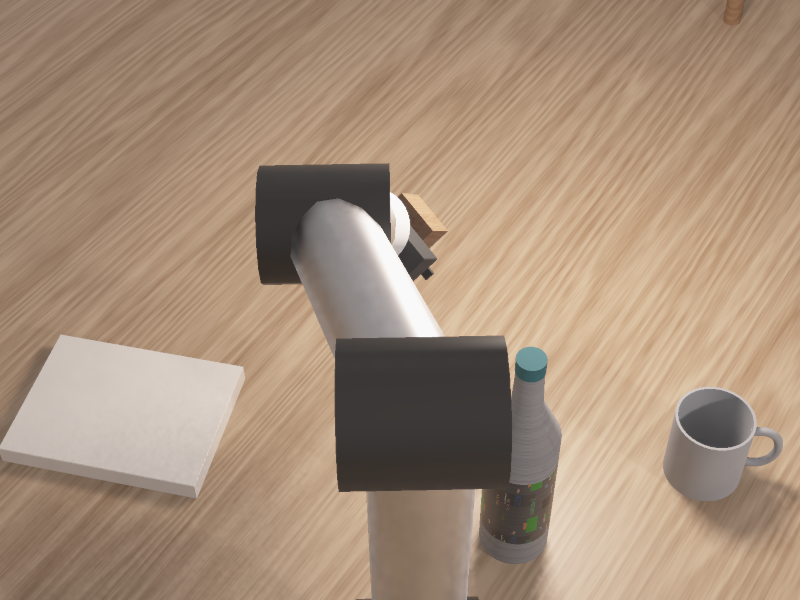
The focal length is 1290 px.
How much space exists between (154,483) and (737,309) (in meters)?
0.764

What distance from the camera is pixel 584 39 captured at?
2.055 meters

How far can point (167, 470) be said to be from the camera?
4.792 ft

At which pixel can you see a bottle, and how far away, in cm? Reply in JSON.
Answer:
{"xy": [533, 470], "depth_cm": 127.6}

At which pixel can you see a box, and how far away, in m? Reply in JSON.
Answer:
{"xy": [125, 415], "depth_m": 1.515}

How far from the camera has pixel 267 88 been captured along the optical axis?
1.974 m

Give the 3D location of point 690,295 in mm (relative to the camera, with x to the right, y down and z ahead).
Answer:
(377, -6, 1673)

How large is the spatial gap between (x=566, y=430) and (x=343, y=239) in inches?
23.35

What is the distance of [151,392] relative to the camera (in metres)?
1.538

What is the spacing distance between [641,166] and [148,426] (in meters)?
0.801

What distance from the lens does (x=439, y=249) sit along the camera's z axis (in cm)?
173.4

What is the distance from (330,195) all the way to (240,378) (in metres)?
0.524

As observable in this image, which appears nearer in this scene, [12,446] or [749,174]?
[12,446]

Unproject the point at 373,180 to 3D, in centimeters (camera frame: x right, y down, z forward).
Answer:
(-2.3, -10.2, 109.8)

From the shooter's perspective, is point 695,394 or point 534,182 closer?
point 695,394

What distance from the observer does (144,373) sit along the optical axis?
1.558 metres

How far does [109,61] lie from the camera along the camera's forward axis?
2.024 m

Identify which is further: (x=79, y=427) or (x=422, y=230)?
(x=79, y=427)

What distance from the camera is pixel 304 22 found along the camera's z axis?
2091 mm
